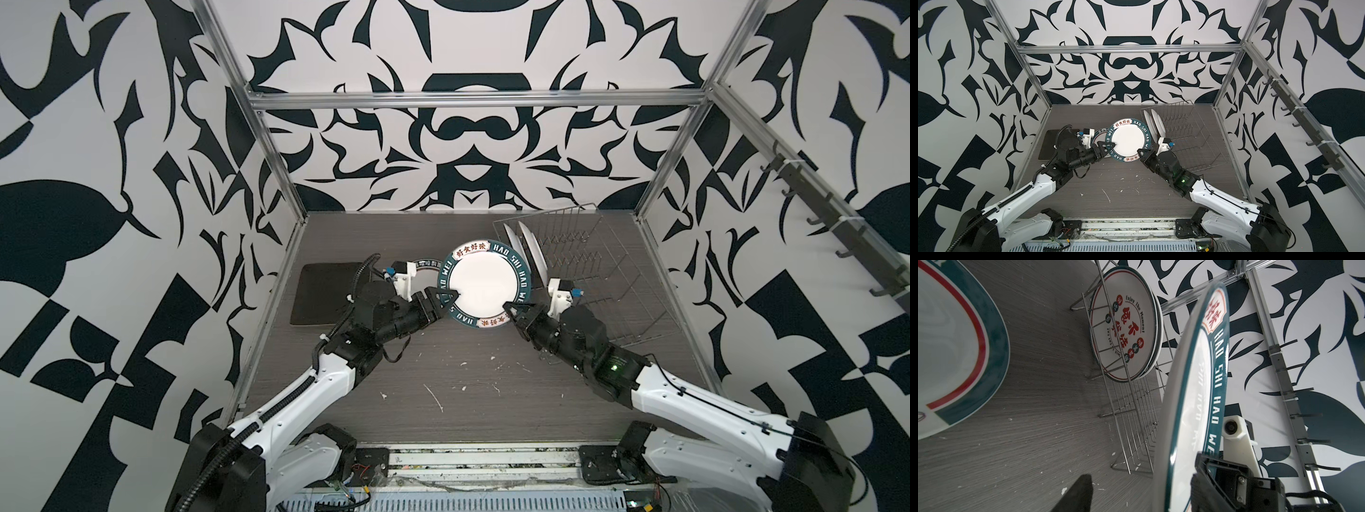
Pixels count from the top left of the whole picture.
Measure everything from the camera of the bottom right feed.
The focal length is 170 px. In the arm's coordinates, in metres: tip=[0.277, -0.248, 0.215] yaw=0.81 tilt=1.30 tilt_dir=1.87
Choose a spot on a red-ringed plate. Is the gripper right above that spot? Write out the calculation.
Red-ringed plate: pixel (943, 347)
Where the gripper would land: (972, 491)
Offset right in the picture ≈ -0.078 m
Offset up in the picture ≈ 0.126 m
Picture right, in the arm's axes = (cos(yaw), sin(yaw)) = (cos(0.81), sin(0.81)) = (0.689, 0.724)
Picture up, in the arm's axes = (-sin(yaw), cos(yaw)) = (-0.724, 0.689)
Move = offset right * picture right + offset up * picture up = -0.078 * (0.689, 0.724) + 0.126 * (-0.724, 0.689) = (-0.145, 0.030) m
Goal = tip + move = (0.277, -0.248) + (-0.145, 0.030) = (0.132, -0.218) m
Distance to move = sqrt((-0.145)^2 + 0.030^2) = 0.148 m
Lined up (within 0.02 m)? 0.148 >= 0.02, so no
